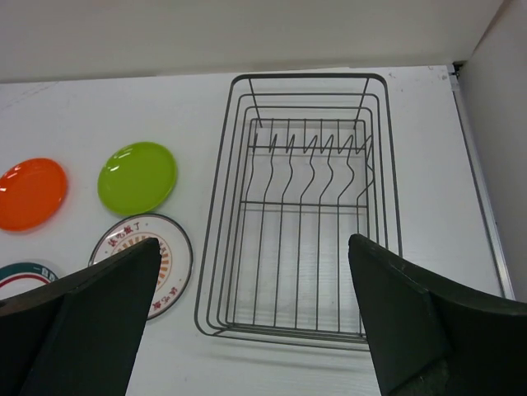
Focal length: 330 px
How far to the side of the end effector does the dish rack at column 306, row 179 lie? Use m.
0.079 meters to the right
Would the hand remain short of the dish rack at column 306, row 179 following a 0.1 meters forward move along its axis? Yes or no?
Yes
